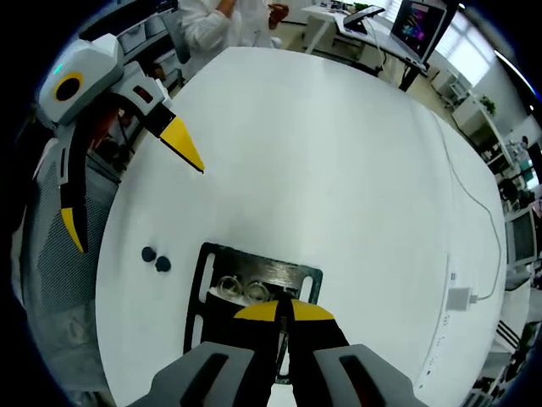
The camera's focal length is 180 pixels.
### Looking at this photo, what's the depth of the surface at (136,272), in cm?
About 16.5 cm.

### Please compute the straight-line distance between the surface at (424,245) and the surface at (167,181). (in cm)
About 38.4 cm.

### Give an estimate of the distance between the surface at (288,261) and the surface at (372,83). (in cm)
About 45.3 cm.

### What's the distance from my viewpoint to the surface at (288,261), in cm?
About 18.8 cm.

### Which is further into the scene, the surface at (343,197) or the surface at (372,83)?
The surface at (372,83).

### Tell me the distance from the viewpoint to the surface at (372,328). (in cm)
About 17.2 cm.

